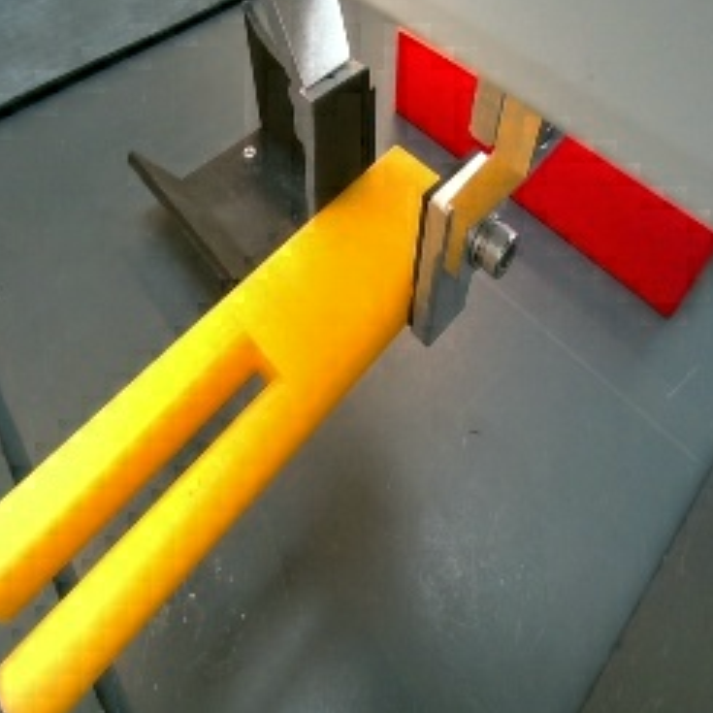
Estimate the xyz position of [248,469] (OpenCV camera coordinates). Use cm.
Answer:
(-2.6, 2.1, 11.0)

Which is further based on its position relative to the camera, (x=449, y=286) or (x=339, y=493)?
(x=339, y=493)

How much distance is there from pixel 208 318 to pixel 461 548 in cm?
14.1

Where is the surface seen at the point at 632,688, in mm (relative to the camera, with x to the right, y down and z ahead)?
(100, 90, 165)

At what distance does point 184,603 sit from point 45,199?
0.259 m

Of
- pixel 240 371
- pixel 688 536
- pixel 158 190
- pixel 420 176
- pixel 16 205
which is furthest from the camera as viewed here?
pixel 16 205

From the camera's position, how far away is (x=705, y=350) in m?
0.254

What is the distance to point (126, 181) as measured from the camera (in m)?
0.333

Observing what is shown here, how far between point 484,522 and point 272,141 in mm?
251

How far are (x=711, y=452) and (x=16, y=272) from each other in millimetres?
411

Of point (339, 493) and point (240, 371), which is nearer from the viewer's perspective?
point (240, 371)

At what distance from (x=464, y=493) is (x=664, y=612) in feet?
0.276

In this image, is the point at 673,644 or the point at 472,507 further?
the point at 472,507

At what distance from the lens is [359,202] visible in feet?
0.475

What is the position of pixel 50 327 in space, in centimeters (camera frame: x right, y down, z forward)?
(-18.3, -1.3, 26.9)

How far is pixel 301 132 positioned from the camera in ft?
0.440

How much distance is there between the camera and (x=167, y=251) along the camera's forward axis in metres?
0.298

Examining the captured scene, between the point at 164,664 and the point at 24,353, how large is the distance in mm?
167

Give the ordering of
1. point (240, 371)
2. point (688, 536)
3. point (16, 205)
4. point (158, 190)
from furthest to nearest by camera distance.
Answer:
point (16, 205), point (158, 190), point (688, 536), point (240, 371)

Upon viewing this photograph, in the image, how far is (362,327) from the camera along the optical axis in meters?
0.125

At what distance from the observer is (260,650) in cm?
18.8

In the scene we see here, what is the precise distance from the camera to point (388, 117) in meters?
0.364

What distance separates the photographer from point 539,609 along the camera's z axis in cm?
19.4
